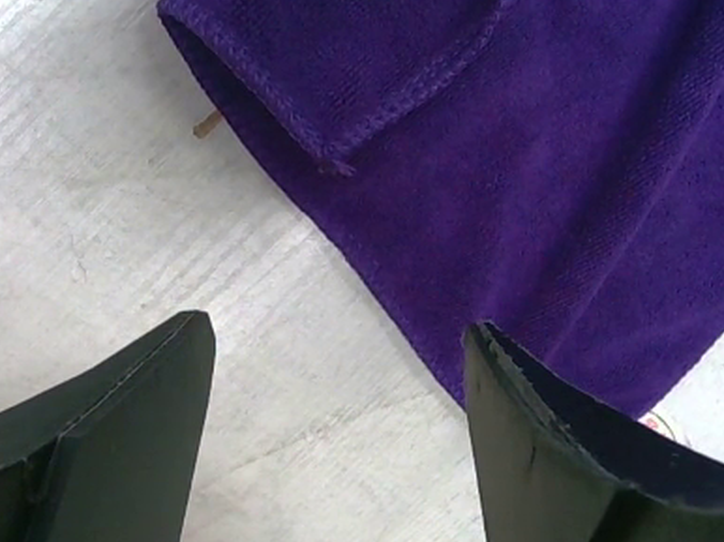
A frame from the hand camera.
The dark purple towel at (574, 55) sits 10.9 cm from the gripper's fingertips.
